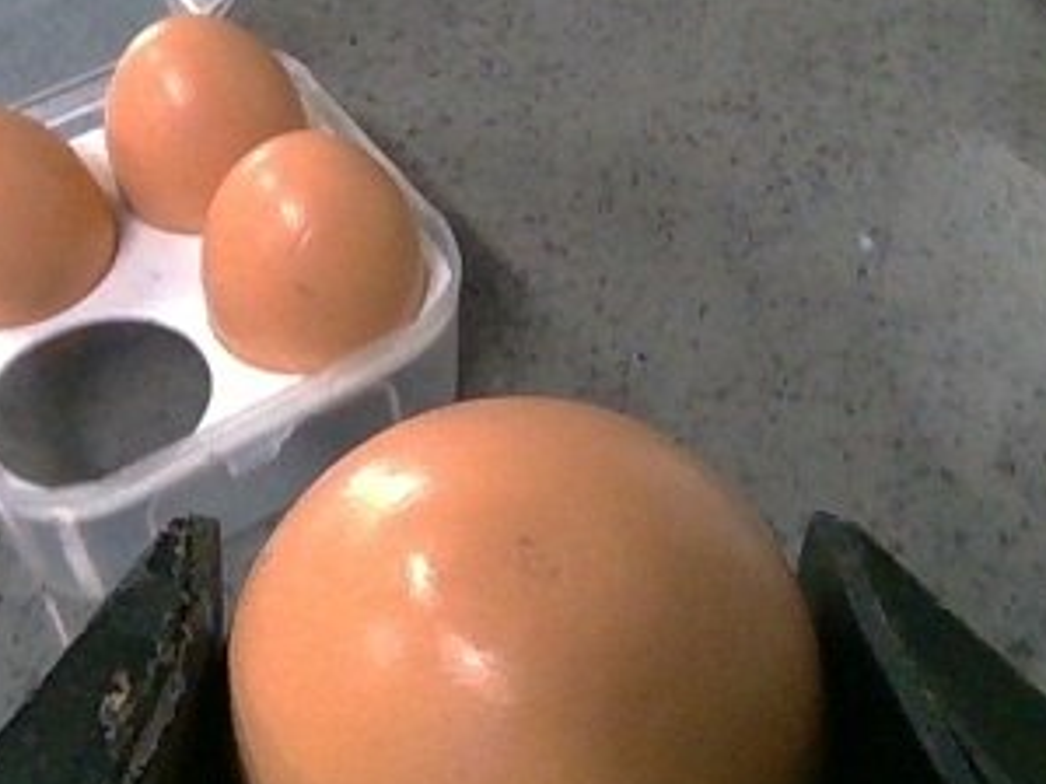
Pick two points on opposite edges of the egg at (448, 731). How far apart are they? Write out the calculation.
Real size ≈ 3.6 cm
Opposite edges: (236, 731), (820, 731)
Apparent size = 820 − 236 = 584 px
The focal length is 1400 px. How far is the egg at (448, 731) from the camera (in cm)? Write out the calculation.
Depth = focal length × real size / apparent size = 1400 × 3.6 / 584 = 8.6 cm
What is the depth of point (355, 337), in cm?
25.5
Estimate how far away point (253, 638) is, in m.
0.091
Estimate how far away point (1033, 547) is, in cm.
25.1
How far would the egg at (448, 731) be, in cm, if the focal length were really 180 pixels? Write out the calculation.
Depth = focal length × real size / apparent size = 180 × 3.6 / 584 = 1.1 cm
